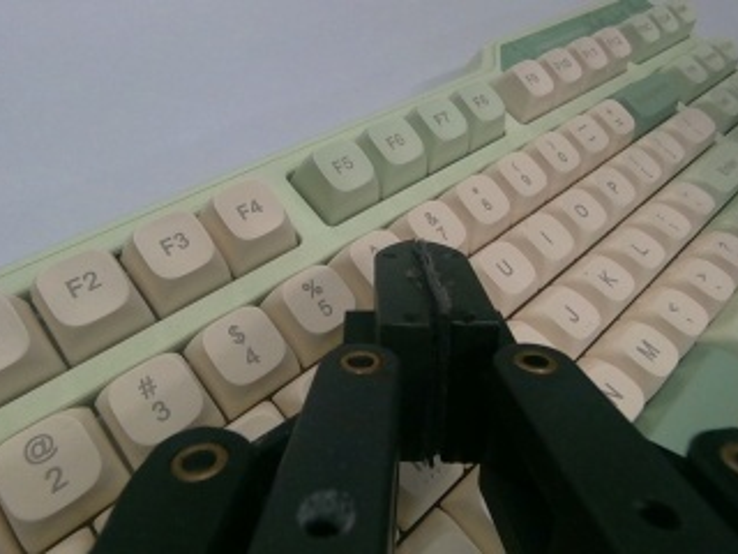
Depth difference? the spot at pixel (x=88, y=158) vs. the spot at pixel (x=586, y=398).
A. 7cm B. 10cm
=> B
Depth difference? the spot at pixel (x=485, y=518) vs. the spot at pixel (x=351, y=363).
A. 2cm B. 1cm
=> A
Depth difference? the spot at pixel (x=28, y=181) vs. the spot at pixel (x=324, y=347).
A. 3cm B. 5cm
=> B
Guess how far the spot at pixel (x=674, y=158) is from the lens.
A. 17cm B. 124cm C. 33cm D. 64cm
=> A
